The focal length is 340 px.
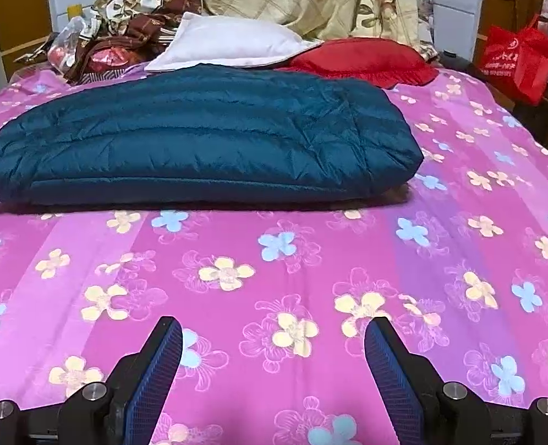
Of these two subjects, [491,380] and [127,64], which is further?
[127,64]

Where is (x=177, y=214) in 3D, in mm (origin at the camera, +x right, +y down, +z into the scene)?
(-102, -9, 349)

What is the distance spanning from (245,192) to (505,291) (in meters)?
0.277

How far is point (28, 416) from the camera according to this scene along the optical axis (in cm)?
5.9

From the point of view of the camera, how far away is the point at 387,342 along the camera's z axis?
9.5 centimetres

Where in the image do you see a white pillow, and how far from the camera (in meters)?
[227, 47], 0.758 meters

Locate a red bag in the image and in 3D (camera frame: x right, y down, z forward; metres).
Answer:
(521, 61), at (0.877, -0.582, 0.864)

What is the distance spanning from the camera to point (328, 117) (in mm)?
367

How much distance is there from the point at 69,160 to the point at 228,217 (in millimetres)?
189

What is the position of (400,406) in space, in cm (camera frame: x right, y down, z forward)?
(3.5, 5.0, 7.8)

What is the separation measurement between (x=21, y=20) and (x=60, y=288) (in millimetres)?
1478

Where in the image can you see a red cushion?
[365,61]

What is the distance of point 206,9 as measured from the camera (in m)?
0.969

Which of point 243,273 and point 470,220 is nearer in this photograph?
point 243,273

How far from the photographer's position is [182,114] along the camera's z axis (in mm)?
352

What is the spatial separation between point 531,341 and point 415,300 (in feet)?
0.405

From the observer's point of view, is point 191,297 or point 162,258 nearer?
point 191,297

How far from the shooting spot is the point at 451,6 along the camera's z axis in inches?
40.18

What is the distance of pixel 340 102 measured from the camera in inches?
15.32

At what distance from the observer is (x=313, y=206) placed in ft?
1.183
